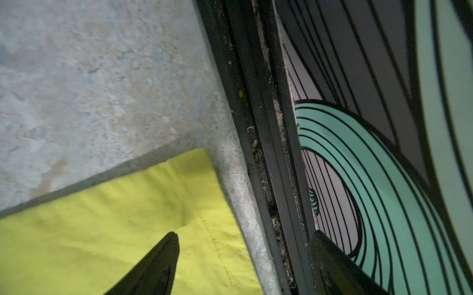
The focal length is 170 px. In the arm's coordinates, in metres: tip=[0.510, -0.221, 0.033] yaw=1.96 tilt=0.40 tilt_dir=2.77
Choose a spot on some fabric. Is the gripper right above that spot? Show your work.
Fabric: at (73, 243)
Spot straight below the gripper: (232, 217)
Error right in the picture ≈ -0.092 m
Error up in the picture ≈ 0.000 m
Picture right, in the arm's axes = (cos(yaw), sin(yaw)) = (cos(1.96), sin(1.96)) = (-0.379, 0.925)
Picture up, in the arm's axes = (-sin(yaw), cos(yaw)) = (-0.925, -0.379)
Move = error right × picture right + error up × picture up = -0.092 × (-0.379, 0.925) + 0.000 × (-0.925, -0.379) = (0.035, -0.085) m
New position = tip + move = (0.510, -0.221) + (0.035, -0.085) = (0.545, -0.306) m
Length of the move = √(0.035² + (-0.085)²) = 0.092 m
Lined up (within 0.02 m)? 0.092 ≥ 0.02, so no
